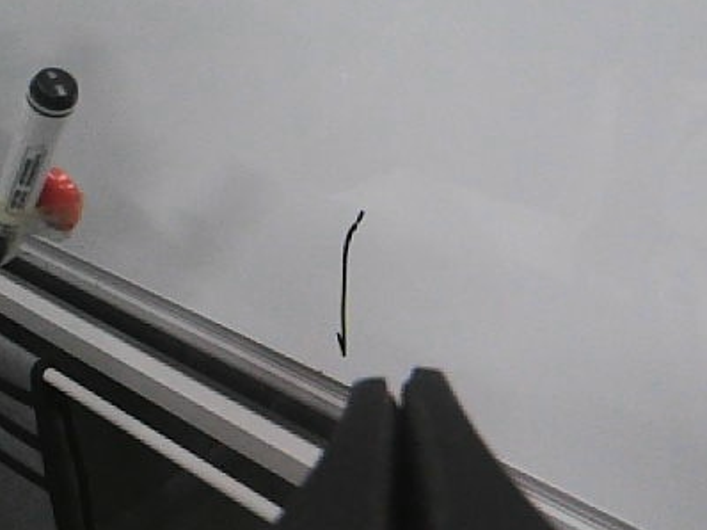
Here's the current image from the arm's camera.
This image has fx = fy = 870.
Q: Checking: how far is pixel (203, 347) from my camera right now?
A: I'd estimate 47 centimeters.
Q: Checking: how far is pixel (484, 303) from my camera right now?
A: I'd estimate 34 centimeters.
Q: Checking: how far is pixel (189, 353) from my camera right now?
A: I'd estimate 49 centimeters.
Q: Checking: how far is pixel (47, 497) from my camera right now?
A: I'd estimate 68 centimeters.
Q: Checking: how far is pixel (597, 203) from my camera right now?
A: I'd estimate 29 centimeters.
